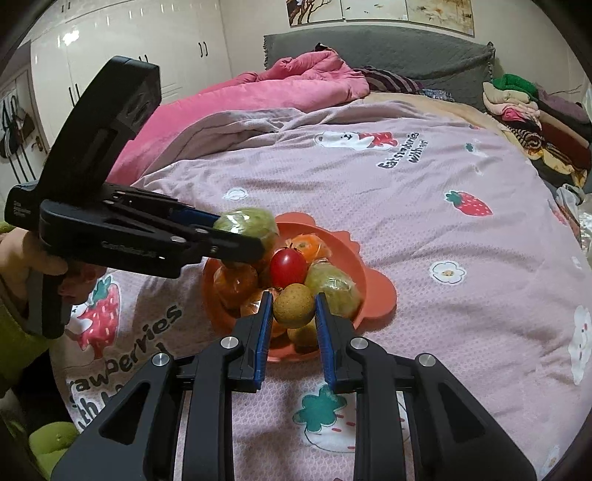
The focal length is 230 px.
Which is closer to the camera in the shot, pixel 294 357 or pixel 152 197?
pixel 294 357

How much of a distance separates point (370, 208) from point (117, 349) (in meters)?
0.32

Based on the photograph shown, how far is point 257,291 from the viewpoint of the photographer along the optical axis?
0.554ft

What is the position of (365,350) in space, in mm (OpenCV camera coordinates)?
(27, 39, 74)

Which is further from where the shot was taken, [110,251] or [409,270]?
[409,270]

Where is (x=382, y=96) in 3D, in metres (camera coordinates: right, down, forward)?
(0.504, -0.838, 1.018)

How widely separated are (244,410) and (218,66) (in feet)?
10.13

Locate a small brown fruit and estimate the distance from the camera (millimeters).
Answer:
(293, 305), 113 millimeters

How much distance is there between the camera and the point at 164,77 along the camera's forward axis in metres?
1.62

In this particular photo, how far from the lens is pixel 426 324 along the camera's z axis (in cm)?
14.2

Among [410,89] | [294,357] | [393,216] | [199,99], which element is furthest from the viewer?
[410,89]

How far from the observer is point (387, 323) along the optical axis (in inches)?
5.89

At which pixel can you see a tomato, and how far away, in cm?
(288, 267), 16.3 cm

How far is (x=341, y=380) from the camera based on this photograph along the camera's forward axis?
66 millimetres

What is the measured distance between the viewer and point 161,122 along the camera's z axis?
0.42 meters

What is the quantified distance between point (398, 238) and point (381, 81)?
1.50 m

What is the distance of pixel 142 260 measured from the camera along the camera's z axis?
84mm

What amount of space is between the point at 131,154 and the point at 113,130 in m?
0.41

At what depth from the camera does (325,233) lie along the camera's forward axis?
216 mm
